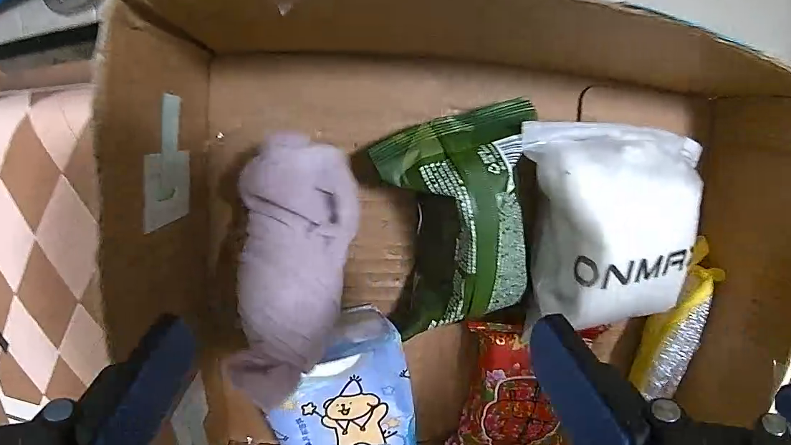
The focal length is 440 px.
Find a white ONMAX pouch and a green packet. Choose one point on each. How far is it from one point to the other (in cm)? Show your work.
White ONMAX pouch: at (615, 221), depth ≈ 18.2 cm
Green packet: at (464, 221), depth ≈ 19.9 cm
Difference across the image ≈ 7.2 cm
Depth difference = 19.9 − 18.2 = 1.7 cm
Total distance = √(difference across the image² + depth difference²) = √(7.2² + 1.7²) = 7.4 cm
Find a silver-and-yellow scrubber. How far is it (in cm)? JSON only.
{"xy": [676, 336], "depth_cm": 21.9}
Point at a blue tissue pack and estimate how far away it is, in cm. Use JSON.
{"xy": [350, 411], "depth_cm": 22.4}
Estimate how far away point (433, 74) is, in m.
0.226
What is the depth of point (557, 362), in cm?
9.5
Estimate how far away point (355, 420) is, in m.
0.226
